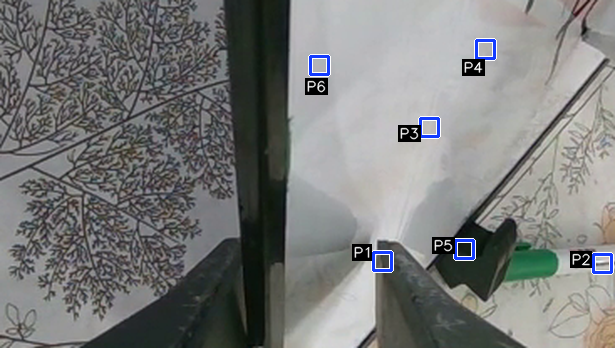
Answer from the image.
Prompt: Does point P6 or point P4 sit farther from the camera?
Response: point P4

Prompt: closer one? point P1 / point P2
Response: point P1

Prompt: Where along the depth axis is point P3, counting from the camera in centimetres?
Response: 14.8 cm

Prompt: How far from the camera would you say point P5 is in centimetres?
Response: 23.5 cm

